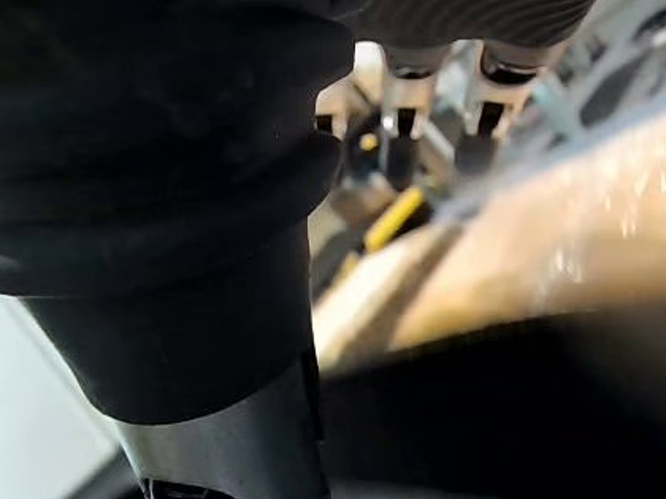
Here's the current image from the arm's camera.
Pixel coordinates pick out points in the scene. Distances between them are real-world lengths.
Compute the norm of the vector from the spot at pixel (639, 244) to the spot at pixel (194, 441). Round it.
Somewhere around 11 centimeters.
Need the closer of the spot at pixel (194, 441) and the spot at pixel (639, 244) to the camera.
The spot at pixel (194, 441) is closest.
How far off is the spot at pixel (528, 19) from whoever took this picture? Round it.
Approximately 9 centimeters.
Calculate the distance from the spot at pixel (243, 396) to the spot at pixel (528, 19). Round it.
Around 8 centimeters, point to point.
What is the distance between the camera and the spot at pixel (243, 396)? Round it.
Somewhere near 8 centimeters.
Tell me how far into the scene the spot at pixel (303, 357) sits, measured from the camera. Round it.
Somewhere near 9 centimeters.
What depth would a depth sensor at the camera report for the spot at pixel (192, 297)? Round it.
Roughly 7 centimeters from the viewpoint.
